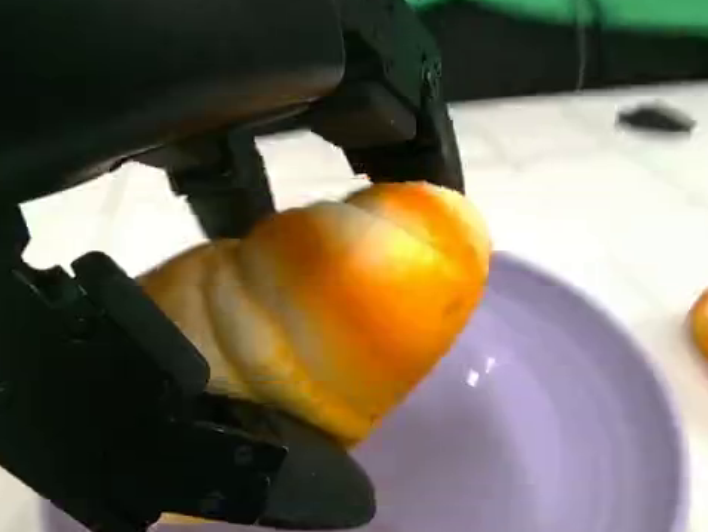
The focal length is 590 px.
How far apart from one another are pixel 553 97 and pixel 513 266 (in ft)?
1.018

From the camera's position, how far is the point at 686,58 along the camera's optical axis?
490mm

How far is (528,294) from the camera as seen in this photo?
0.246m

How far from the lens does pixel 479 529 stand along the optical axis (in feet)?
0.585

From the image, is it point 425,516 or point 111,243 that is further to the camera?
point 111,243

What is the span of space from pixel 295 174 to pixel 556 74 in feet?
0.828

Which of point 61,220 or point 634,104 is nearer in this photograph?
point 61,220

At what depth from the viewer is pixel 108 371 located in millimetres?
79

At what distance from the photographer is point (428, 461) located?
0.200 meters

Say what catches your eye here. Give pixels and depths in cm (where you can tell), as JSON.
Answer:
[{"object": "bread", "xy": [348, 298]}, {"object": "plate", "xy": [569, 474], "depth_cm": 19.2}]

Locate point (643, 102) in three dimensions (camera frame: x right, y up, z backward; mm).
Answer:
(245, 139, -486)

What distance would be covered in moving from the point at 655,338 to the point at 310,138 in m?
0.296

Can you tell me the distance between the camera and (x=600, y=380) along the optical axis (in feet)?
0.695

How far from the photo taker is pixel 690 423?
21.2 cm

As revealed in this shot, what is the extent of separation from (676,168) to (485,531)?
1.020 feet

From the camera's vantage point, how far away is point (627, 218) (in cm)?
33.3

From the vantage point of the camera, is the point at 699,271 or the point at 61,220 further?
the point at 61,220

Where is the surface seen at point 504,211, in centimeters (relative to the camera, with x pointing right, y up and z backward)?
(8.9, 3.3, -34.6)
